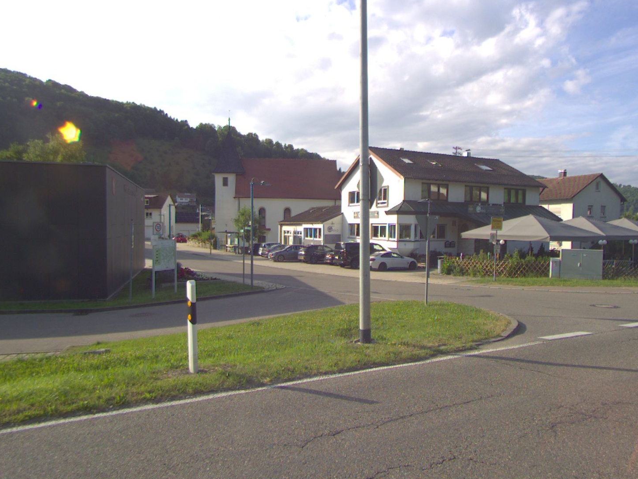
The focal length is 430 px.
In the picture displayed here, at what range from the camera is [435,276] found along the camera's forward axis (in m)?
24.8

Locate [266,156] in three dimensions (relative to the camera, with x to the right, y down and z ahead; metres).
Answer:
(-8.80, -13.09, 71.17)

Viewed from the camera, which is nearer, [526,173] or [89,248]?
[89,248]

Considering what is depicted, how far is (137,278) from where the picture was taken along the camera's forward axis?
80.4ft

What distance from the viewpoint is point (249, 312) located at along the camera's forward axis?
13615 millimetres

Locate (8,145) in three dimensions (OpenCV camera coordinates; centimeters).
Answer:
(-4285, -1251, 5765)

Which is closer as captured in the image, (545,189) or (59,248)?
(59,248)

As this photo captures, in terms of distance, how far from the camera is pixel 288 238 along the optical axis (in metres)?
52.5

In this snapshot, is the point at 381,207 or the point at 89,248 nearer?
the point at 89,248

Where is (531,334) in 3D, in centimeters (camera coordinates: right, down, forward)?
(379, 164, 794)

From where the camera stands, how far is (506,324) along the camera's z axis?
8663 millimetres

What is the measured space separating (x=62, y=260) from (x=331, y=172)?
5509cm

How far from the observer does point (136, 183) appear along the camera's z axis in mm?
29070

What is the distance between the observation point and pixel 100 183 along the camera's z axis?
59.9ft

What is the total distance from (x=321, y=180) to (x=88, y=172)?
52.5 meters

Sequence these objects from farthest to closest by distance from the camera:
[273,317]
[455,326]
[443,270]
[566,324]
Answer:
[443,270] > [273,317] > [566,324] > [455,326]

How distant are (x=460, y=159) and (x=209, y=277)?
29.9 meters

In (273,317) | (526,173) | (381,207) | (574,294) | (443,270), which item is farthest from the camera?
(526,173)

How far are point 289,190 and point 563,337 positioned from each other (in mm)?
61290

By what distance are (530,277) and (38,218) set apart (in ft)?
75.8

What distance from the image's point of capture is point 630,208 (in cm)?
3861

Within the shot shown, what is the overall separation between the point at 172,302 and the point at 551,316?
12512mm

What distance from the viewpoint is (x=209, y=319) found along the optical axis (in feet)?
41.4
